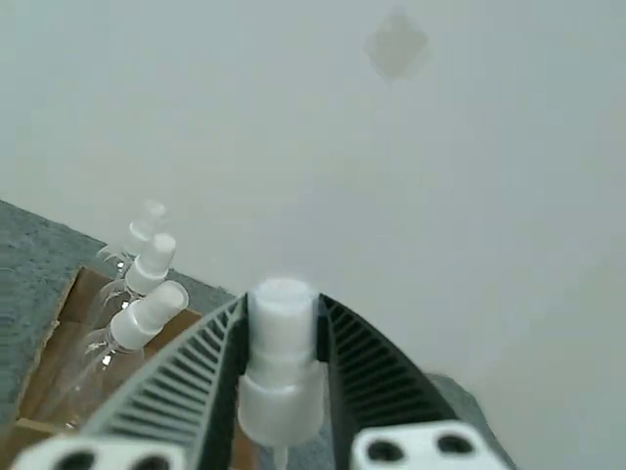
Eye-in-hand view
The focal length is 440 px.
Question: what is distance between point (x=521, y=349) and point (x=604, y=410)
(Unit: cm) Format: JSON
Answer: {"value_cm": 13.8}

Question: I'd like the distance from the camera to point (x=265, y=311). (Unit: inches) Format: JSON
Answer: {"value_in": 4.5}

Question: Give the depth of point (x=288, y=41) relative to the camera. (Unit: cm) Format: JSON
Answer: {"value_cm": 42.6}

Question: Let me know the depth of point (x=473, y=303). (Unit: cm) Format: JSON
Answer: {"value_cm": 67.4}

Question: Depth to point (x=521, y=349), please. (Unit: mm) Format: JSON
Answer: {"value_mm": 699}

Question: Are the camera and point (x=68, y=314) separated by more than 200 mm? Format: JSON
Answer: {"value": true}

